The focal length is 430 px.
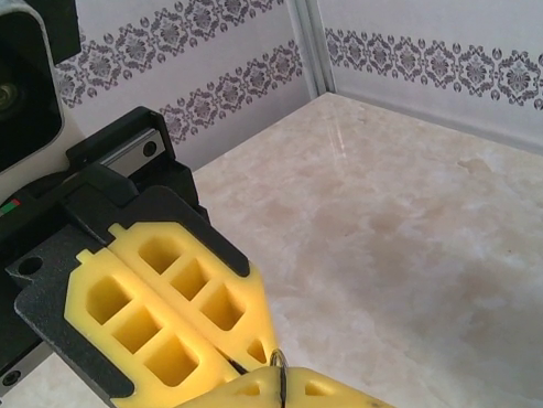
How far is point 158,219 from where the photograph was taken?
0.413 feet

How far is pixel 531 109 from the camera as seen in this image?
1.779 ft

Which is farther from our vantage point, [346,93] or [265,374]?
[346,93]

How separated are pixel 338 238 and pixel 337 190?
0.096 meters

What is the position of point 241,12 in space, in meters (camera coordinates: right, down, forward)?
(-0.050, -0.322, 0.748)

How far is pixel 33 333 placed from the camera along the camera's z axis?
14.1 cm

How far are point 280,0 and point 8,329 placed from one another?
763mm

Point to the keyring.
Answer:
[279, 369]

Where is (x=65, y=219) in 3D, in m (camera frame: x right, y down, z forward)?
(-0.061, 0.005, 0.130)

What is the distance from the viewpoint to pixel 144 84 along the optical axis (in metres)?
0.704

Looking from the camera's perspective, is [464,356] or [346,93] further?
[346,93]

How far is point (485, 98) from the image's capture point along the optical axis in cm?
59.2

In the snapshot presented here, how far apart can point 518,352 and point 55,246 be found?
0.361m

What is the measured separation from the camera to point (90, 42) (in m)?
0.642

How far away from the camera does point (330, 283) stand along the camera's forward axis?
18.12 inches

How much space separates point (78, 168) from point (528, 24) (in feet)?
1.752

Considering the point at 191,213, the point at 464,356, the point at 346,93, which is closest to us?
the point at 191,213

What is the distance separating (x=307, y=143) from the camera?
70.6 centimetres
